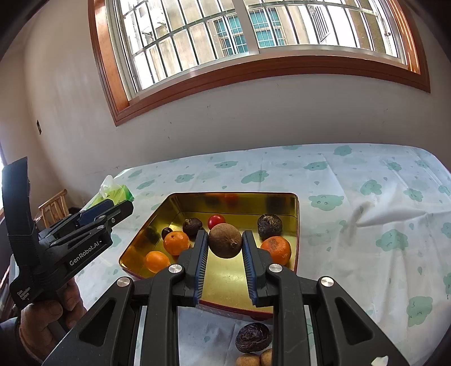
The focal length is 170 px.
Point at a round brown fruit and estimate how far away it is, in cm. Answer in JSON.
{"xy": [224, 236], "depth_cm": 11.2}
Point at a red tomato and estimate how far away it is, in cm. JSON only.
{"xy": [212, 219], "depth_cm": 27.4}
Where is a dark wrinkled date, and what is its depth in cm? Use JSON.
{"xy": [254, 337], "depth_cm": 11.9}
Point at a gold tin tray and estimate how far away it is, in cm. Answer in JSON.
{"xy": [224, 283], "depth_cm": 20.4}
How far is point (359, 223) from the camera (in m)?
0.21
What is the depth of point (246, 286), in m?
0.19
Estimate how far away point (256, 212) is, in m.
0.29
